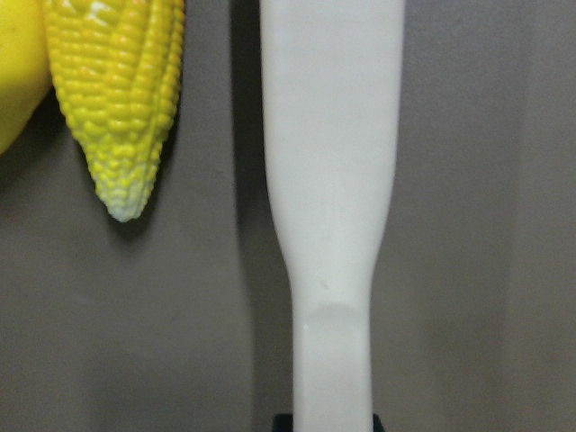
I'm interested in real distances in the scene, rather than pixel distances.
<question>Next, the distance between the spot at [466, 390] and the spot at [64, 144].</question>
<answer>Approximately 21.1 cm.</answer>
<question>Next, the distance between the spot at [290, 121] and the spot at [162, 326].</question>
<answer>Approximately 12.8 cm.</answer>
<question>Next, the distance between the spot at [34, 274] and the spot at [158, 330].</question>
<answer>Approximately 6.2 cm.</answer>
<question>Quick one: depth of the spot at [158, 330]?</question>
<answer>Approximately 19.3 cm.</answer>
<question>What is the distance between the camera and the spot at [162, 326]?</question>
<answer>Approximately 19.2 cm.</answer>
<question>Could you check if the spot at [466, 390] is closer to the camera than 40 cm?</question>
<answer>Yes.</answer>
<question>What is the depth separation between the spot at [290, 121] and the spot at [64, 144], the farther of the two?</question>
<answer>Approximately 7.1 cm.</answer>
